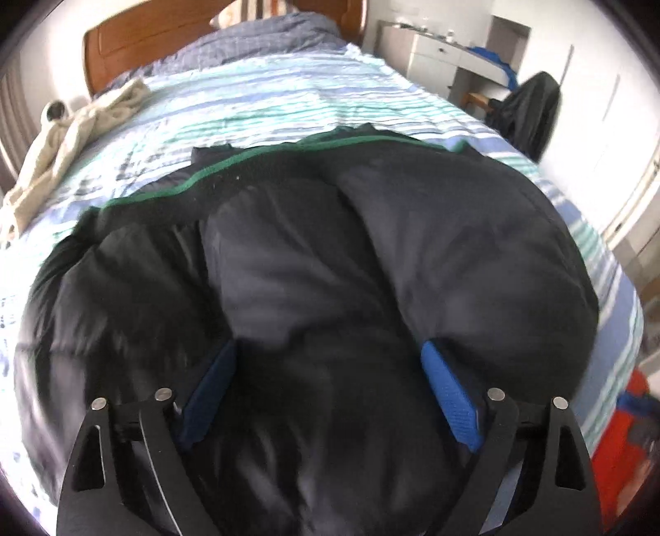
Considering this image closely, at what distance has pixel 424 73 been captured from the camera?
1156 millimetres

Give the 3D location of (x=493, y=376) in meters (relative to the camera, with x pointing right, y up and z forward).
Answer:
(0.069, -0.043, 0.083)

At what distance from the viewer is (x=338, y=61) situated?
2.532 ft

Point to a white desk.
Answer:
[437, 62]

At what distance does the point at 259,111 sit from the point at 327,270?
426 mm

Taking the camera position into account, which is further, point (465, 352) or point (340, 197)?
point (340, 197)

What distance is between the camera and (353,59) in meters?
0.82

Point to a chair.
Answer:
(532, 111)

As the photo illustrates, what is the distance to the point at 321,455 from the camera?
0.07 m

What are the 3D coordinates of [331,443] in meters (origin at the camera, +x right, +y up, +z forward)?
(0.001, -0.060, 0.076)

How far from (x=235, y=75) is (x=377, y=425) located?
3.037 feet

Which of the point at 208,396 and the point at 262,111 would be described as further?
the point at 262,111

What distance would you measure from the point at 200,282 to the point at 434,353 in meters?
0.12

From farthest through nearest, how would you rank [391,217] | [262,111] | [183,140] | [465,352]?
1. [262,111]
2. [183,140]
3. [391,217]
4. [465,352]

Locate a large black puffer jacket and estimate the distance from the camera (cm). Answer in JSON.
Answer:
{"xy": [351, 248], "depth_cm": 12.1}

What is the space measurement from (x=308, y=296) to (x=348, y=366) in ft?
0.11

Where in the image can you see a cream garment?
(74, 140)

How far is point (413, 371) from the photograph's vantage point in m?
0.10

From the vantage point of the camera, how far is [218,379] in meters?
0.08

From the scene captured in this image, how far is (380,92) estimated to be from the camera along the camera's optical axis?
513 millimetres

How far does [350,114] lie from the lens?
398 millimetres
